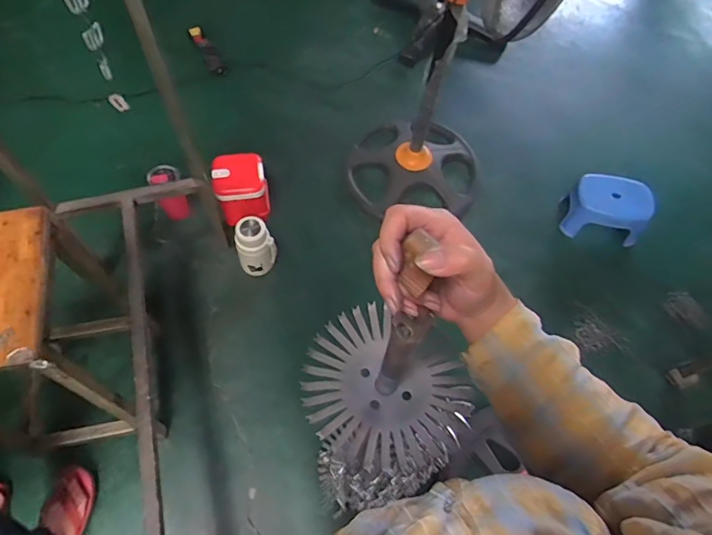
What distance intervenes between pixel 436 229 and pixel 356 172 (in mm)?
1395

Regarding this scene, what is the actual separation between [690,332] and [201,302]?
4.832ft

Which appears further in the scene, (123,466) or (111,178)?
(111,178)

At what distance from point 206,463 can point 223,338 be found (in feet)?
1.112

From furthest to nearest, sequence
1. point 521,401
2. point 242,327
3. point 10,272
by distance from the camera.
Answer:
point 242,327, point 10,272, point 521,401

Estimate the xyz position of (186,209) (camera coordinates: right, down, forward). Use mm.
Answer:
(-557, -189, 1612)

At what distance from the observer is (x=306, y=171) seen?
1.631 m

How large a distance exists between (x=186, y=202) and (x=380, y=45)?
1.045m

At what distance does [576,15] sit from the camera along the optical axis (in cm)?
213.1

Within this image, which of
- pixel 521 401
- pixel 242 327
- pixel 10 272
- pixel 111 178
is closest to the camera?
pixel 521 401

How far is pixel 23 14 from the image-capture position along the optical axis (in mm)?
2148

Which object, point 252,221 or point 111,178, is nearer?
point 252,221

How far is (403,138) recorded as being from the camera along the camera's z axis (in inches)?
70.37

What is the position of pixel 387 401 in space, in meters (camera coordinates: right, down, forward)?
(0.039, 0.168, 0.615)

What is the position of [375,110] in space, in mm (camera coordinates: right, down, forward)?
(76, -602, 1891)

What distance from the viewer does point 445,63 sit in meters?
1.296

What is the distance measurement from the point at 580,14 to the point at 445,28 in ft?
4.203

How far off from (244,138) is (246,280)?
0.461m

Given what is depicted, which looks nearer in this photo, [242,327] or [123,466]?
[123,466]

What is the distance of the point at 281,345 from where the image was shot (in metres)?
1.447

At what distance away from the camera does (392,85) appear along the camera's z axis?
6.194 ft

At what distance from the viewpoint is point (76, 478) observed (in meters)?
1.174

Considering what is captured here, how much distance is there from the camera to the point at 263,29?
2.354m
